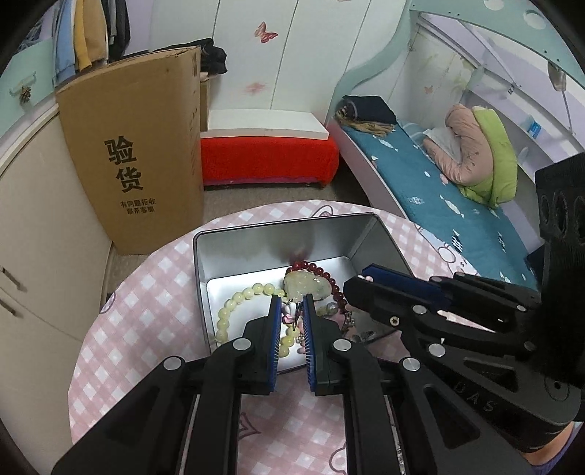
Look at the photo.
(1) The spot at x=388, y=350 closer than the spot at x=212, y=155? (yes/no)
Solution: Yes
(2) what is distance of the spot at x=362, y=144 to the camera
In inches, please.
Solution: 42.6
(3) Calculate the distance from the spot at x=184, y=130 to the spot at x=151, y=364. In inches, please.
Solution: 25.9
